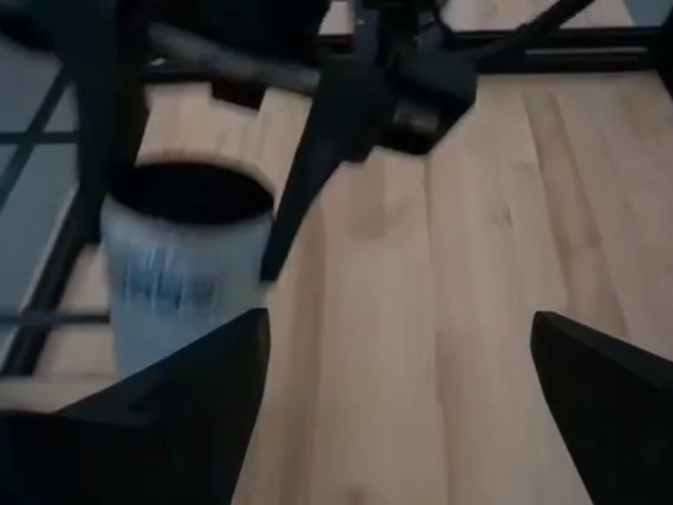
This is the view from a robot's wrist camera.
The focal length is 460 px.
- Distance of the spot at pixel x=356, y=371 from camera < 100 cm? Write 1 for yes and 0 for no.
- 1
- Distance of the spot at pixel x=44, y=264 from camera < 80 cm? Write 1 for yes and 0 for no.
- 1
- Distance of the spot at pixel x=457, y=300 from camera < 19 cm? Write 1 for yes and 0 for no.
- 0
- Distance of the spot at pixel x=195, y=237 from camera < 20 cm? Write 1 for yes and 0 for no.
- 1
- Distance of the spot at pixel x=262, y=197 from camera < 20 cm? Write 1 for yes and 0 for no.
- 1
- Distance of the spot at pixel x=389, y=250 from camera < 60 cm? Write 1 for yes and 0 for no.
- 1
